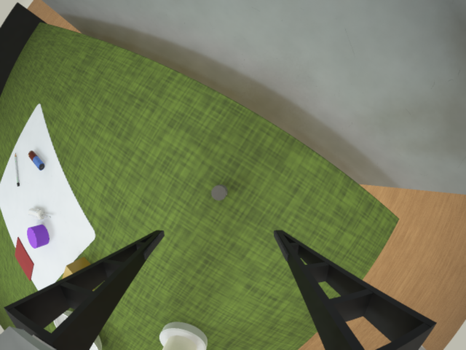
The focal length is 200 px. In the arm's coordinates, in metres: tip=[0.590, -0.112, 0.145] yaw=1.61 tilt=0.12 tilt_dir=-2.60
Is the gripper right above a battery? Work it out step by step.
Battery: at (36, 160)
Spot straight below the gripper: (231, 203)
Offset right in the image ≈ -0.419 m
Offset up in the image ≈ 0.077 m
Image right, in the arm's axes = (cos(yaw), sin(yaw)) = (cos(1.61), sin(1.61)) = (-0.039, 0.999)
Image up, in the arm's axes = (-sin(yaw), cos(yaw)) = (-0.999, -0.039)
Move = offset right × image right + offset up × image up = -0.419 × (-0.039, 0.999) + 0.077 × (-0.999, -0.039) = (-0.061, -0.422) m
New position = tip + move = (0.590, -0.112) + (-0.061, -0.422) = (0.529, -0.534) m
Length of the move = √((-0.061)² + (-0.422)²) = 0.426 m
Lined up (within 0.02 m)? 0.426 ≥ 0.02, so no
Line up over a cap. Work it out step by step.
Cap: at (219, 192)
Spot straight below the gripper: (231, 203)
Offset right in the image ≈ -0.013 m
Offset up in the image ≈ 0.019 m
Image right, in the arm's axes = (cos(yaw), sin(yaw)) = (cos(1.61), sin(1.61)) = (-0.039, 0.999)
Image up, in the arm's axes = (-sin(yaw), cos(yaw)) = (-0.999, -0.039)
Move = offset right × image right + offset up × image up = -0.013 × (-0.039, 0.999) + 0.019 × (-0.999, -0.039) = (-0.018, -0.014) m
New position = tip + move = (0.590, -0.112) + (-0.018, -0.014) = (0.572, -0.126) m
Length of the move = √((-0.018)² + (-0.014)²) = 0.023 m
Lined up before moving (within 0.02 m)? 0.023 ≥ 0.02, so no
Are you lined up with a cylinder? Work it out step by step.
Cylinder: at (38, 236)
Spot straight below the gripper: (231, 203)
Offset right in the image ≈ -0.414 m
Offset up in the image ≈ -0.084 m
Image right, in the arm's axes = (cos(yaw), sin(yaw)) = (cos(1.61), sin(1.61)) = (-0.039, 0.999)
Image up, in the arm's axes = (-sin(yaw), cos(yaw)) = (-0.999, -0.039)
Move = offset right × image right + offset up × image up = -0.414 × (-0.039, 0.999) + (-0.084) × (-0.999, -0.039) = (0.100, -0.410) m
New position = tip + move = (0.590, -0.112) + (0.100, -0.410) = (0.690, -0.522) m
Length of the move = √(0.100² + (-0.410)²) = 0.422 m
Lined up (within 0.02 m)? 0.422 ≥ 0.02, so no
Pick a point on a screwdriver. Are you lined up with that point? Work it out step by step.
Screwdriver: at (37, 214)
Spot straight below the gripper: (231, 203)
Offset right in the image ≈ -0.421 m
Offset up in the image ≈ -0.038 m
Image right, in the arm's axes = (cos(yaw), sin(yaw)) = (cos(1.61), sin(1.61)) = (-0.039, 0.999)
Image up, in the arm's axes = (-sin(yaw), cos(yaw)) = (-0.999, -0.039)
Move = offset right × image right + offset up × image up = -0.421 × (-0.039, 0.999) + (-0.038) × (-0.999, -0.039) = (0.054, -0.419) m
New position = tip + move = (0.590, -0.112) + (0.054, -0.419) = (0.644, -0.531) m
Length of the move = √(0.054² + (-0.419)²) = 0.422 m
Lined up (within 0.02 m)? 0.422 ≥ 0.02, so no
